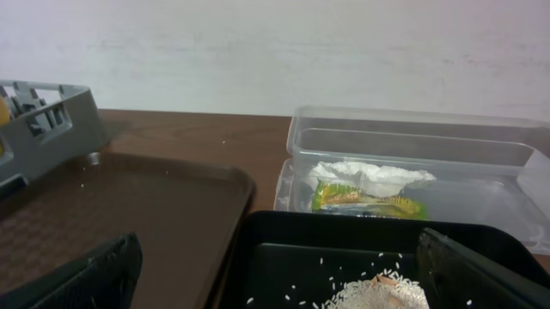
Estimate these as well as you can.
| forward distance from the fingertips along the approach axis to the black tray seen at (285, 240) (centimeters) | 16.7 |
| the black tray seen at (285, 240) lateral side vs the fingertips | right |
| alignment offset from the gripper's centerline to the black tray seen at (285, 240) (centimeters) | 1.3 right, 14.4 down |
